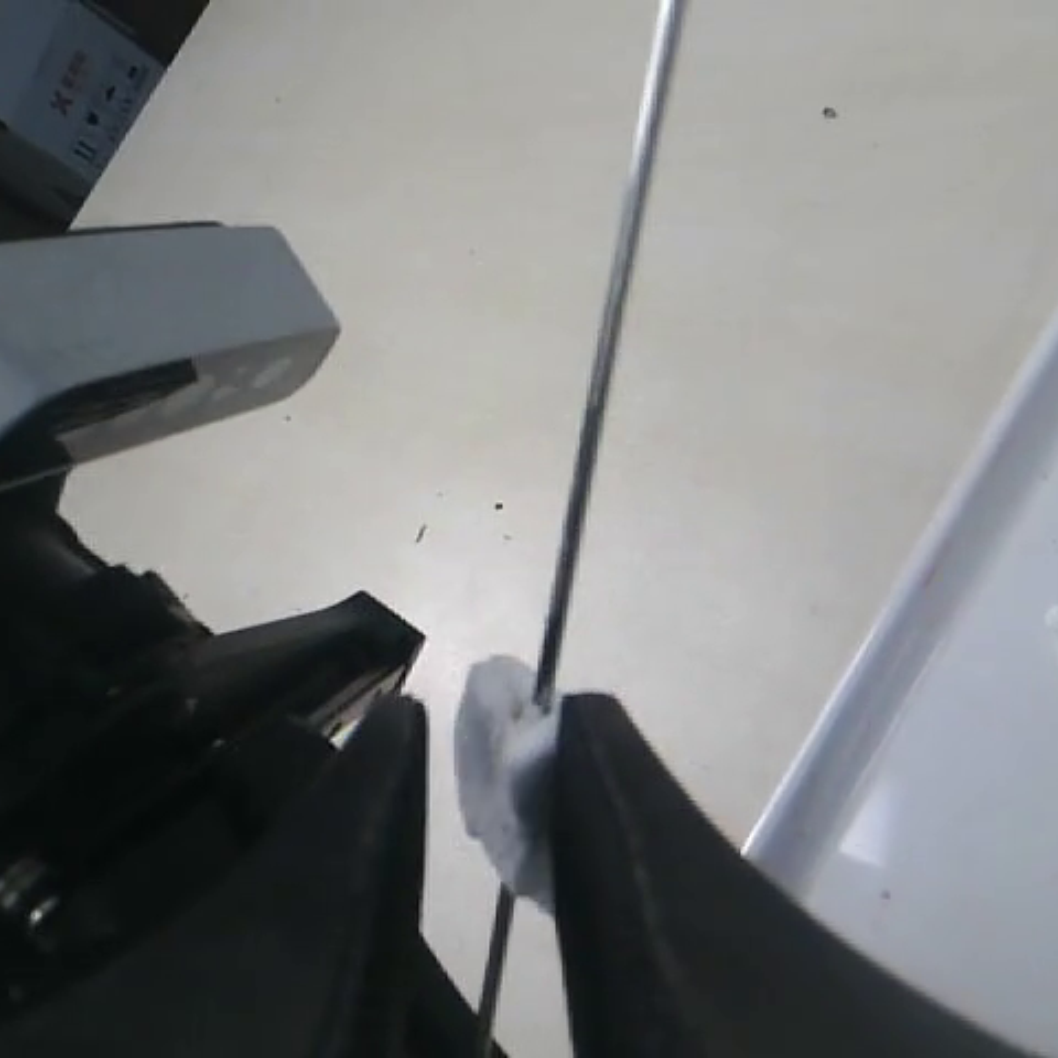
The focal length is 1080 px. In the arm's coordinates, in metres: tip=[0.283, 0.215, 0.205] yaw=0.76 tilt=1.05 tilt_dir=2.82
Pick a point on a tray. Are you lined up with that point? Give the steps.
Tray: pixel (1034, 838)
Going straight down, the gripper lands at: (1043, 961)
Offset right in the image ≈ 0.004 m
Offset up in the image ≈ 0.029 m
Image right, in the arm's axes = (cos(yaw), sin(yaw)) = (cos(0.76), sin(0.76)) = (0.725, 0.689)
Image up, in the arm's axes = (-sin(yaw), cos(yaw)) = (-0.689, 0.725)
Move = offset right × image right + offset up × image up = 0.004 × (0.725, 0.689) + 0.029 × (-0.689, 0.725) = (-0.017, 0.024) m
Goal = tip + move = (0.283, 0.215) + (-0.017, 0.024) = (0.266, 0.239) m
Length of the move = √((-0.017)² + 0.024²) = 0.029 m
Lined up (within 0.02 m)? 0.029 ≥ 0.02, so no
